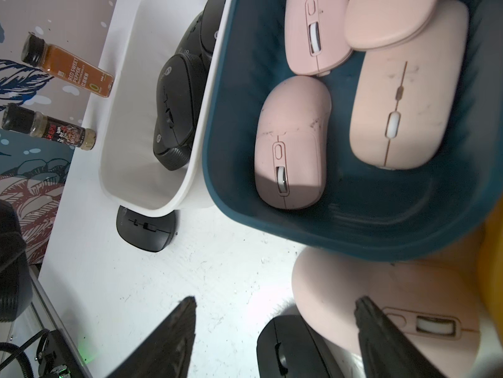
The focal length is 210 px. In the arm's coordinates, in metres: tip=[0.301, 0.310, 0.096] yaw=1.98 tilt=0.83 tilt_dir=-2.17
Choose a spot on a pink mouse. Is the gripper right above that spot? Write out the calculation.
Pink mouse: pixel (297, 106)
Spot straight below the gripper: (315, 286)
Gap right in the picture ≈ -0.007 m
Gap up in the picture ≈ 0.117 m
Picture right, in the arm's axes = (cos(yaw), sin(yaw)) = (cos(1.98), sin(1.98)) = (-0.398, 0.917)
Picture up, in the arm's axes = (-sin(yaw), cos(yaw)) = (-0.917, -0.398)
Move = gap right * picture right + gap up * picture up = -0.007 * (-0.398, 0.917) + 0.117 * (-0.917, -0.398) = (-0.105, -0.053) m
Target = tip + move = (0.301, 0.310) + (-0.105, -0.053) = (0.196, 0.257) m
Length of the move = sqrt((-0.105)^2 + (-0.053)^2) = 0.118 m
Lined up (within 0.02 m)? 0.118 >= 0.02, so no
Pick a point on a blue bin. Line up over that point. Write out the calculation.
Blue bin: pixel (383, 215)
Spot straight below the gripper: (315, 286)
Gap right in the picture ≈ 0.041 m
Gap up in the picture ≈ 0.042 m
Picture right, in the arm's axes = (cos(yaw), sin(yaw)) = (cos(1.98), sin(1.98)) = (-0.398, 0.917)
Picture up, in the arm's axes = (-sin(yaw), cos(yaw)) = (-0.917, -0.398)
Move = gap right * picture right + gap up * picture up = 0.041 * (-0.398, 0.917) + 0.042 * (-0.917, -0.398) = (-0.055, 0.021) m
Target = tip + move = (0.301, 0.310) + (-0.055, 0.021) = (0.246, 0.331) m
Length of the move = sqrt((-0.055)^2 + 0.021^2) = 0.059 m
Lined up to begin with (within 0.02 m)? 0.059 >= 0.02, so no
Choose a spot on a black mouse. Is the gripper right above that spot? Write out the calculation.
Black mouse: pixel (293, 352)
Spot straight below the gripper: (315, 286)
Gap right in the picture ≈ -0.022 m
Gap up in the picture ≈ -0.046 m
Picture right, in the arm's axes = (cos(yaw), sin(yaw)) = (cos(1.98), sin(1.98)) = (-0.398, 0.917)
Picture up, in the arm's axes = (-sin(yaw), cos(yaw)) = (-0.917, -0.398)
Move = gap right * picture right + gap up * picture up = -0.022 * (-0.398, 0.917) + (-0.046) * (-0.917, -0.398) = (0.051, -0.002) m
Target = tip + move = (0.301, 0.310) + (0.051, -0.002) = (0.352, 0.308) m
Length of the move = sqrt(0.051^2 + (-0.002)^2) = 0.051 m
Lined up (within 0.02 m)? 0.051 >= 0.02, so no
